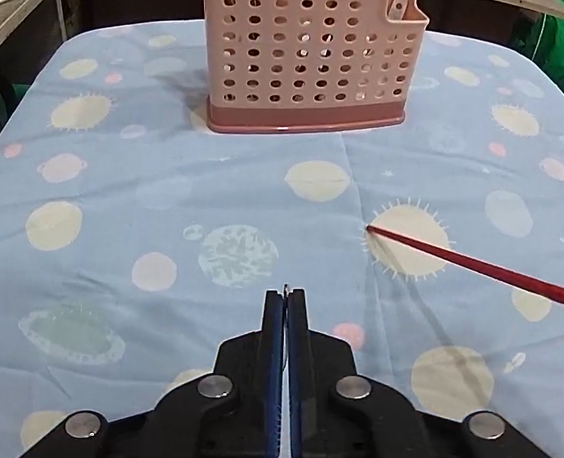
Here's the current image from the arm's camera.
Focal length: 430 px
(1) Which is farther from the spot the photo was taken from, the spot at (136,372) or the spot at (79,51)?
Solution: the spot at (79,51)
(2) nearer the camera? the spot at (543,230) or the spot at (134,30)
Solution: the spot at (543,230)
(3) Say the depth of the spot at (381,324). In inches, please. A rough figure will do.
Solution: 10 inches
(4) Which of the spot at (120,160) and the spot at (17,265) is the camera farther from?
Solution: the spot at (120,160)
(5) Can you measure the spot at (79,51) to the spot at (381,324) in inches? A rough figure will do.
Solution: 18 inches
